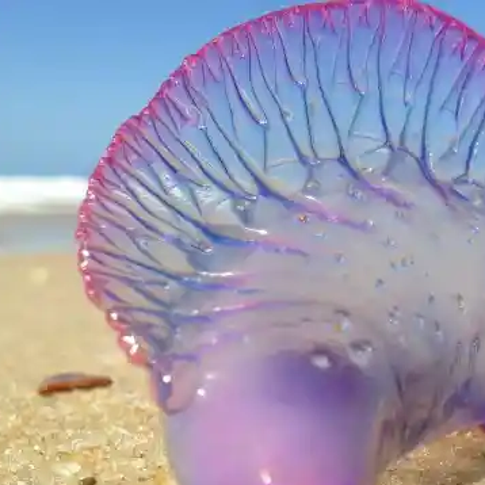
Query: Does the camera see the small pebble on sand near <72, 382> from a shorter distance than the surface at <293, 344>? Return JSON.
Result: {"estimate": false}
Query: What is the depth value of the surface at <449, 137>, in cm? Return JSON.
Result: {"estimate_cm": 23.6}
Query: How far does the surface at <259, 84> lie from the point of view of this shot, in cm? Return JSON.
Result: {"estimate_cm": 22.2}
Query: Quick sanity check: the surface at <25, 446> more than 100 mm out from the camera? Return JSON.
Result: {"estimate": true}
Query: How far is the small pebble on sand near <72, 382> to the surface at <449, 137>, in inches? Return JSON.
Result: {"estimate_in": 4.7}
